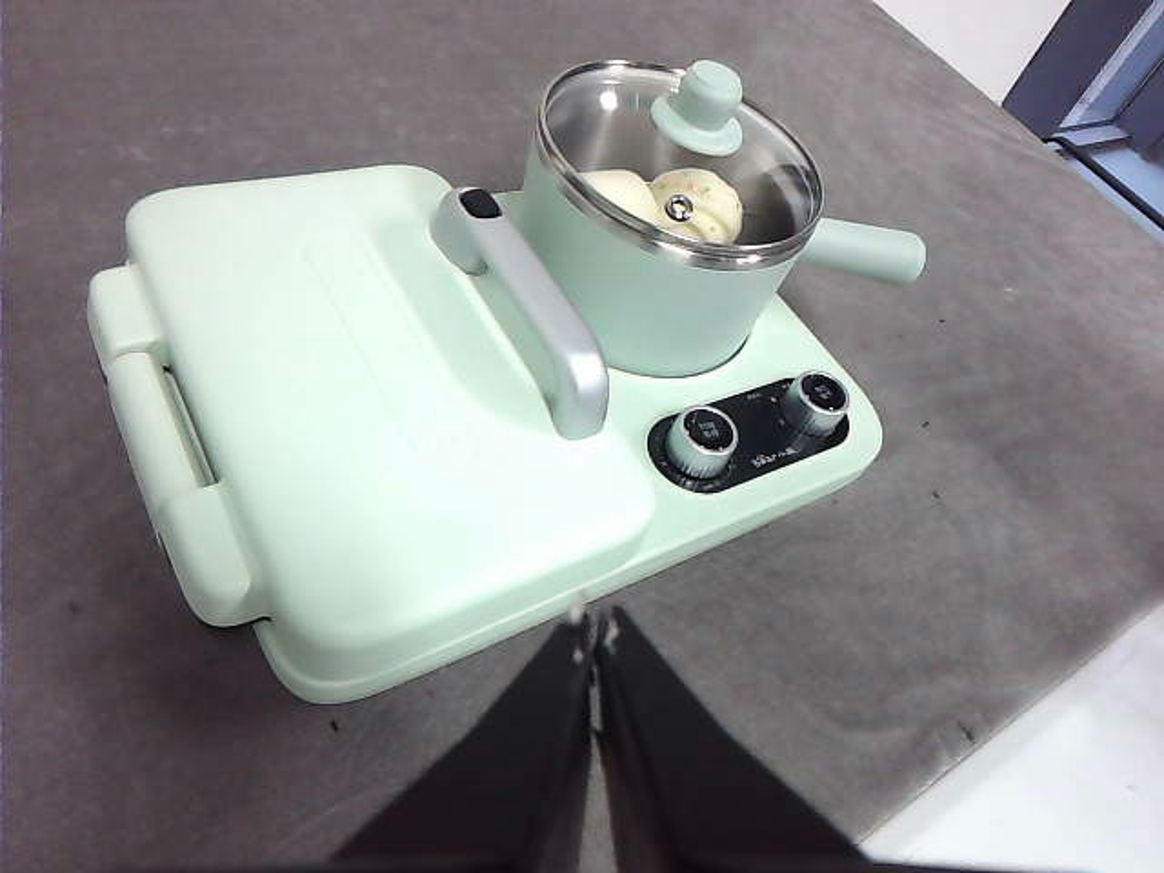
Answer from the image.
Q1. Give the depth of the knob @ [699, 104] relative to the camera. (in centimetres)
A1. 40.0

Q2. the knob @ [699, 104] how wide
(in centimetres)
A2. 4.4

